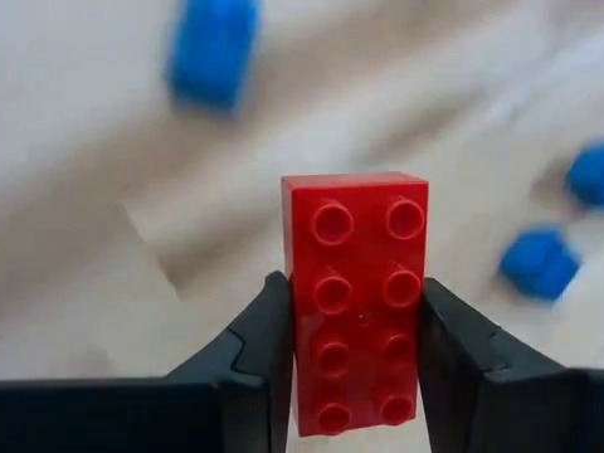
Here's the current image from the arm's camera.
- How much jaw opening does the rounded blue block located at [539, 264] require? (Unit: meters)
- I'd say 0.040 meters.
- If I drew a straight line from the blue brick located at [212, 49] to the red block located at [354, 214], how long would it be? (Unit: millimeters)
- Just about 132 millimeters.
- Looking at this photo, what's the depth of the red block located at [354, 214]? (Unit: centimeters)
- It's about 8.9 centimeters away.
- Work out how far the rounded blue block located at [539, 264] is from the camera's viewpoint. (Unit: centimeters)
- The camera is 23.4 centimeters from the rounded blue block located at [539, 264].
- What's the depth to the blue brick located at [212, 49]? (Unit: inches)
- It's about 7.2 inches away.
